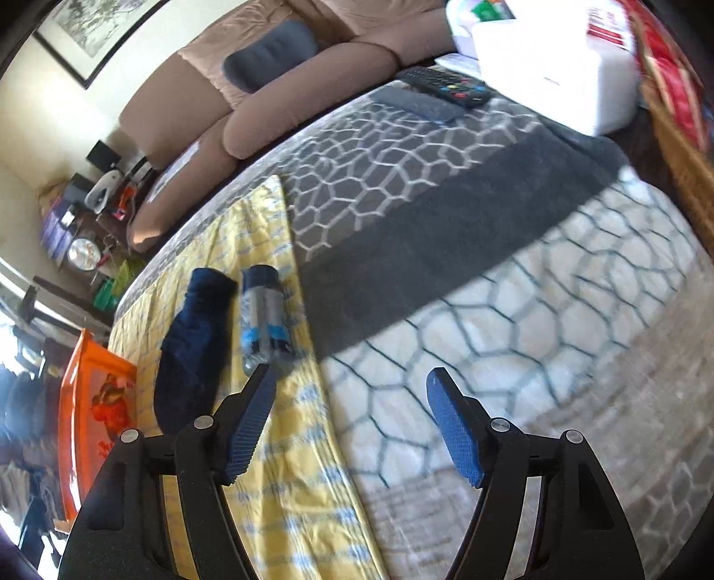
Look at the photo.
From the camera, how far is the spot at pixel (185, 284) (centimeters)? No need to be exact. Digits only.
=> 33
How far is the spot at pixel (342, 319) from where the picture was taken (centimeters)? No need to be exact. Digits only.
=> 19
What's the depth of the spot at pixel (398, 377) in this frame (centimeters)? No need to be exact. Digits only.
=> 16
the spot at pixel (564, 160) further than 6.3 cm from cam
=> yes
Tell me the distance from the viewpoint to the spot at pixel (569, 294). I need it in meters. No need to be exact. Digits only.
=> 0.12
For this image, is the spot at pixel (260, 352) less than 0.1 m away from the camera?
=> no
